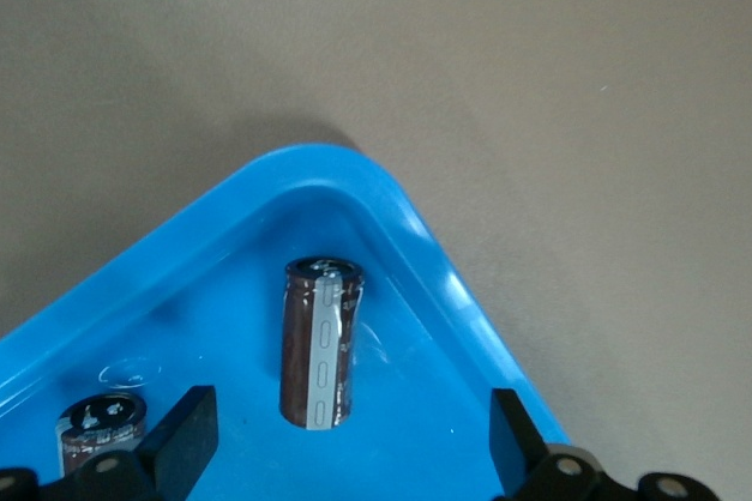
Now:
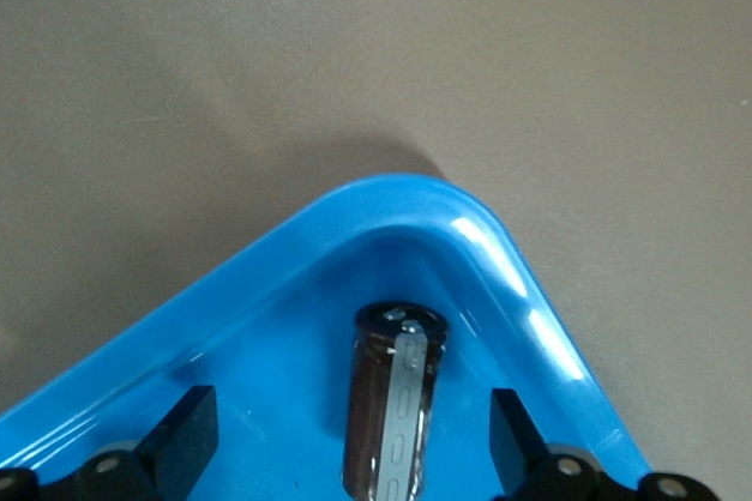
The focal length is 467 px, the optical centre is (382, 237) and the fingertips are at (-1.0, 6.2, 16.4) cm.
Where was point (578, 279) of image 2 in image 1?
[478, 236]
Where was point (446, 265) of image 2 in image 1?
[361, 223]
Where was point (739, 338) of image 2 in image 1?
[615, 285]
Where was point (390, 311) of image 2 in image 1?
[315, 262]
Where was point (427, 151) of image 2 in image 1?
[345, 129]
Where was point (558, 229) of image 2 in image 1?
[458, 194]
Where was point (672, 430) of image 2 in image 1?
[564, 366]
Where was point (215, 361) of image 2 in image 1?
[168, 310]
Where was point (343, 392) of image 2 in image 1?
[278, 334]
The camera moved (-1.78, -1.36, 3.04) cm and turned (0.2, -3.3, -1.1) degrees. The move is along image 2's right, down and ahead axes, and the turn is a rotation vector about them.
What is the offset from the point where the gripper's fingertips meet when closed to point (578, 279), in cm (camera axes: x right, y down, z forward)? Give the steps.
Same point in image 1: (478, 236)
Lens distortion: small
Without the rotation = (478, 236) rotated by (-0.2, 3.3, 1.1) degrees = (506, 240)
Shift in x = 506 − 578 = -72 px
Pixels from centre = 506 − 382 = 124 px
Depth = (focal length × move right − pixels from centre × move ahead) / shift = (467 × (-1.78) − 124 × 3.04) / (-72) = (-831.26 − 376.96) / (-72) = -1208.22 / (-72) = 16.8 cm
Right of the camera = (x − centre x) × depth / focal length = (578 − 382) × 16.8 / 467 = 7.1 cm
Down from the camera = (y − centre y) × depth / focal length = (279 − 237) × 16.8 / 467 = 1.5 cm
Offset = (right, down, depth) − fingertips = (7.1, 1.5, 16.8) − (-1.0, 6.2, 16.4) = (8.1, -4.7, 0.4) cm
Would closing now pinch that exact spot? no
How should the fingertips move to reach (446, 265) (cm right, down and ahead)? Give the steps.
Same point in image 1: (361, 223)
Lens distortion: small
Without the rotation = (361, 223) rotated by (-0.2, 3.3, 1.1) degrees = (388, 225)
Shift in x = 388 − 446 = -58 px
Pixels from centre = 388 − 382 = 6 px
Depth = (focal length × move right − pixels from centre × move ahead) / shift = (467 × (-1.78) − 6 × 3.04) / (-58) = (-831.26 − 18.24) / (-58) = -849.5 / (-58) = 14.6 cm
Right of the camera = (x − centre x) × depth / focal length = (446 − 382) × 14.6 / 467 = 2.0 cm
Down from the camera = (y − centre y) × depth / focal length = (265 − 237) × 14.6 / 467 = 0.9 cm
Offset = (right, down, depth) − fingertips = (2.0, 0.9, 14.6) − (-1.0, 6.2, 16.4) = (3.0, -5.3, -1.8) cm
Would closing now pinch that exact spot? no
